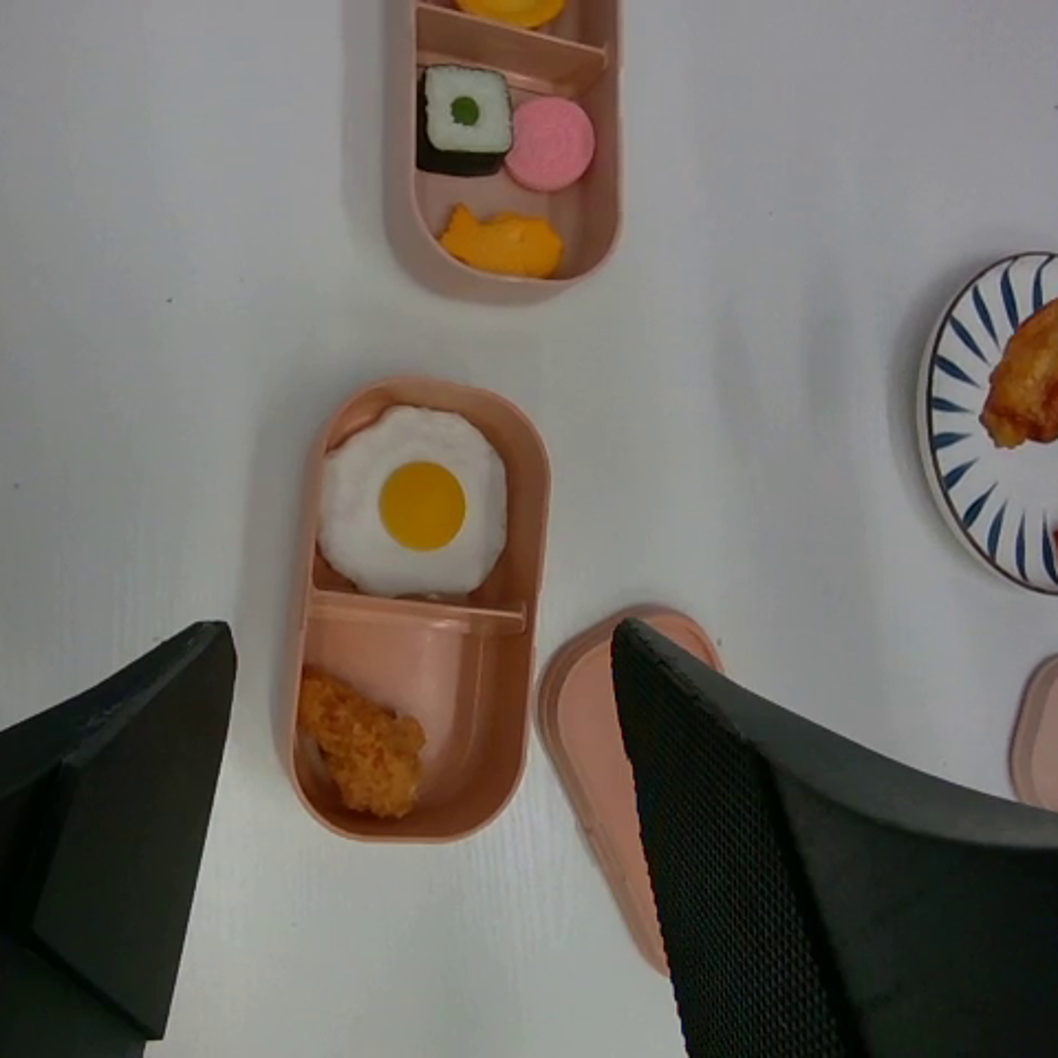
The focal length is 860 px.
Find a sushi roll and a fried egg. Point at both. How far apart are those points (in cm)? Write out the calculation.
Sushi roll: pixel (466, 115), depth ≈ 38.1 cm
Fried egg: pixel (419, 503), depth ≈ 38.3 cm
Gap across the image ≈ 17.4 cm
Depth gap = 38.3 − 38.1 = 0.2 cm
Total distance = √(gap across the image² + depth gap²) = √(17.4² + 0.2²) = 17.4 cm
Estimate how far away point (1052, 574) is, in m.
0.504
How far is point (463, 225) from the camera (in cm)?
39.2
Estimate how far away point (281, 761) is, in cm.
37.5
